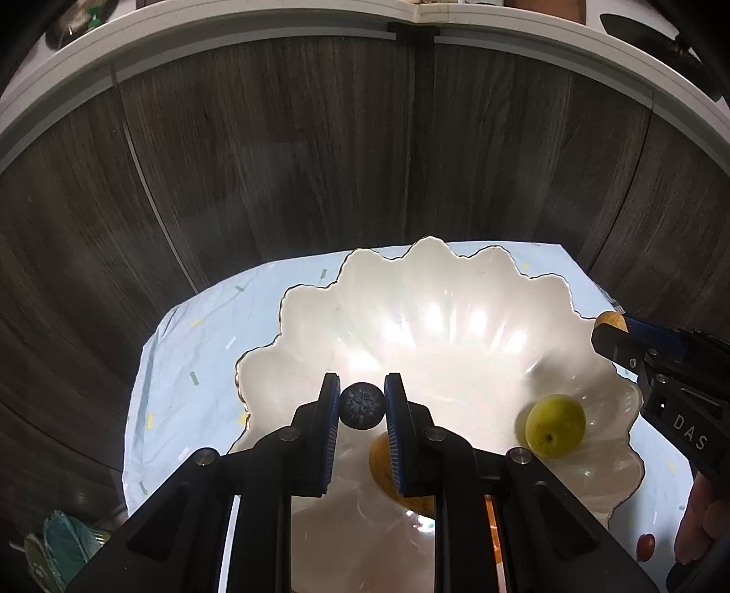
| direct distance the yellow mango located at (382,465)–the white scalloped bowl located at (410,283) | 14 cm |
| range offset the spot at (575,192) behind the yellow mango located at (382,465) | 14 cm |
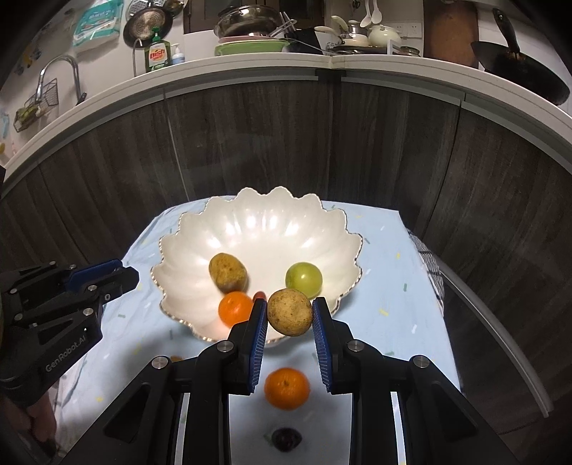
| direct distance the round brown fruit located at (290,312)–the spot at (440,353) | 24 cm |
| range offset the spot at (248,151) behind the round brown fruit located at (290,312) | 43 cm |
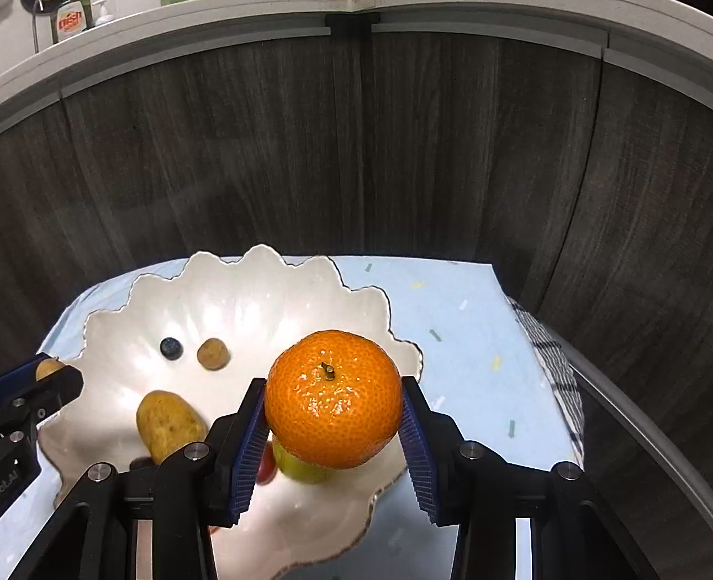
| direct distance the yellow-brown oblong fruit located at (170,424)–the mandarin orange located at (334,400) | 17 cm |
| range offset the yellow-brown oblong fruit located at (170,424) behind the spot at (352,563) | 3 cm |
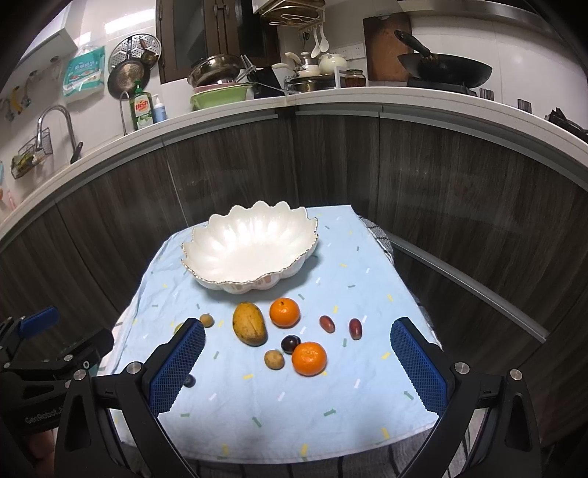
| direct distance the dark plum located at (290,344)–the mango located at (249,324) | 7 cm |
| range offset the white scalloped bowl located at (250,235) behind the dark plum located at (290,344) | 25 cm |
